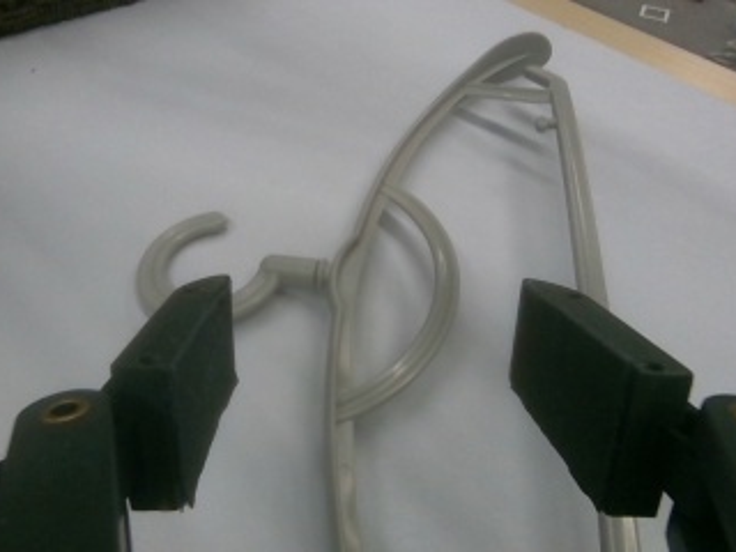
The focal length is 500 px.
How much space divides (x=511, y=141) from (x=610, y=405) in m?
0.251

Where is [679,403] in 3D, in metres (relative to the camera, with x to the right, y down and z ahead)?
(0.043, 0.018, 0.073)

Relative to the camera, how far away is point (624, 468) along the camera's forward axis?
0.248ft

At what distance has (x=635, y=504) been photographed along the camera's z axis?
0.077m

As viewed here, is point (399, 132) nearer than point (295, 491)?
No

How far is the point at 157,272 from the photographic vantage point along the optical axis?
0.210 meters

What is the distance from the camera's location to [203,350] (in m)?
0.078

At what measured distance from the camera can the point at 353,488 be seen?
0.552ft

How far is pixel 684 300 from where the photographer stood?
24.4 cm

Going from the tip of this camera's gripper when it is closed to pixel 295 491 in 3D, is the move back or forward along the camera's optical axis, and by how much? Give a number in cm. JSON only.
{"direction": "forward", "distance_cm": 5.7}

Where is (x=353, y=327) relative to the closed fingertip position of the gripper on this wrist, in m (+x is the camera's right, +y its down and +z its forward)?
(-0.006, 0.015, 0.099)

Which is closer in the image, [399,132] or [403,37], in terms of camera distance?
[399,132]

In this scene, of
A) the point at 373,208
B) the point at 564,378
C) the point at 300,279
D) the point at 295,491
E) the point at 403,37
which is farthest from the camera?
the point at 403,37

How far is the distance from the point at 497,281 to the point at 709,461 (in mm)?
174

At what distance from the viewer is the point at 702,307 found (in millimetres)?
243

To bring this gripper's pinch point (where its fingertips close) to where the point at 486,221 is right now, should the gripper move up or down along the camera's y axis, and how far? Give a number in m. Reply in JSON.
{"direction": "up", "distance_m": 0.034}

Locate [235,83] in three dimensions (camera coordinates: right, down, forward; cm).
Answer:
(-8.2, -11.9, 30.4)

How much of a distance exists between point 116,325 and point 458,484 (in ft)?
0.480

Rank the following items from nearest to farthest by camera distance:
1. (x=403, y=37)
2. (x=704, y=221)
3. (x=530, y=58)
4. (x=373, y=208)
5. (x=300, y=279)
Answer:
1. (x=300, y=279)
2. (x=373, y=208)
3. (x=704, y=221)
4. (x=530, y=58)
5. (x=403, y=37)

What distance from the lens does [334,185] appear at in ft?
0.858

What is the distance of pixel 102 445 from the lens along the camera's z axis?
0.185 feet

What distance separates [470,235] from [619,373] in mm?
180

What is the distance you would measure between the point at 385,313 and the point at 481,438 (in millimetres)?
63

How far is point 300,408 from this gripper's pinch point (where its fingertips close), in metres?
0.091

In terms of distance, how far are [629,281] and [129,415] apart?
0.239m

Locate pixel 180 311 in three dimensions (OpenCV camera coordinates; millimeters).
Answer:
(-32, 6, 82)
